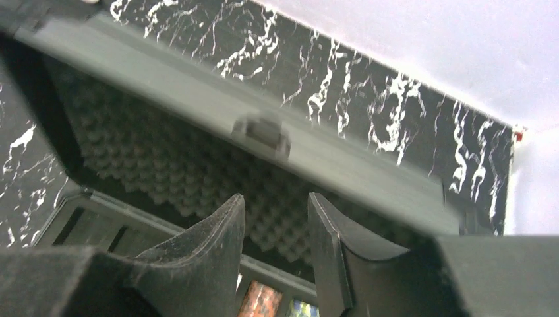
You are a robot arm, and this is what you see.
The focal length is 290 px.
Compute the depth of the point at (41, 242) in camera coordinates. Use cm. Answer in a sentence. The scene depth at the point at (41, 242) is 28.9 centimetres.
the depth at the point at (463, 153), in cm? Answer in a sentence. Seen from the camera, the point at (463, 153) lies at a depth of 50.6 centimetres.
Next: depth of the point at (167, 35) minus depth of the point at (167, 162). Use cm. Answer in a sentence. Behind the point at (167, 162), at a greater camera distance, sits the point at (167, 35), by 16.1 centimetres.
